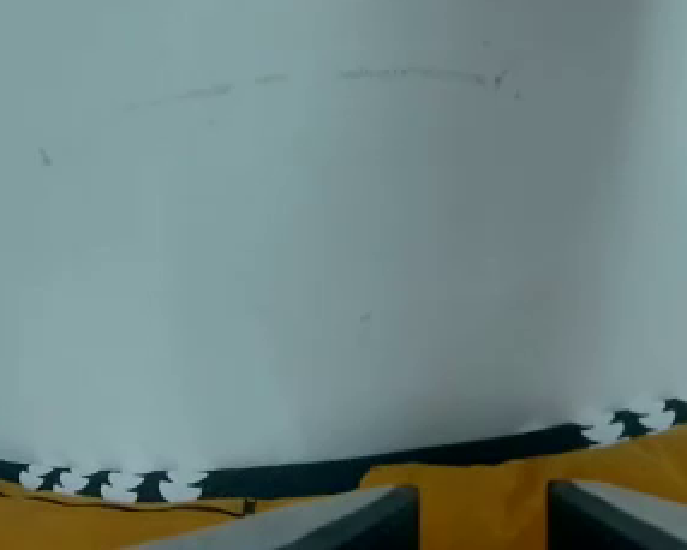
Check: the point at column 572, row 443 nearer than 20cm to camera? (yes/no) no
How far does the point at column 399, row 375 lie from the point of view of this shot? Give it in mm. Estimated at 277mm.
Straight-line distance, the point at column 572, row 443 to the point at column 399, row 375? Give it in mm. It's about 169mm.
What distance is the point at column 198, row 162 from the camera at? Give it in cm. That's 24.7cm.
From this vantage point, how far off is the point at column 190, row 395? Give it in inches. Maybe 11.8in.
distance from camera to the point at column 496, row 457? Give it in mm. About 266mm.
